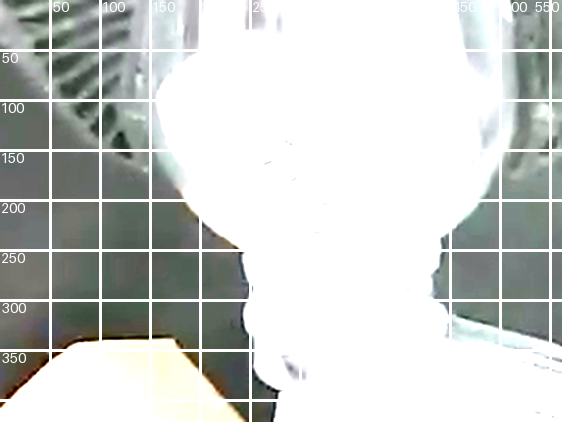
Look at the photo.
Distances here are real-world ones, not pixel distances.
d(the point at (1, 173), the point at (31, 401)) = 8.5 centimetres
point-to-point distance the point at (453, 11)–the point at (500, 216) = 13.4 centimetres
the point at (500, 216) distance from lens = 23.9 centimetres
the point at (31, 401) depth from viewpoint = 22.0 centimetres
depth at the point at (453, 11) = 11.2 centimetres
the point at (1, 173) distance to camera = 28.3 centimetres
